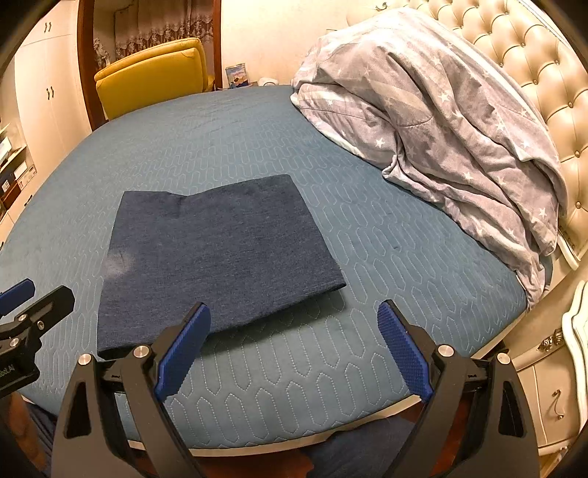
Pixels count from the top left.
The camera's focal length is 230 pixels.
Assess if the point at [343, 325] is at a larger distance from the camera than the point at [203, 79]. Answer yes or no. No.
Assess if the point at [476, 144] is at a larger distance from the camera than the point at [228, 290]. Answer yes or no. Yes.
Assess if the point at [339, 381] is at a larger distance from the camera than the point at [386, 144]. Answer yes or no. No.
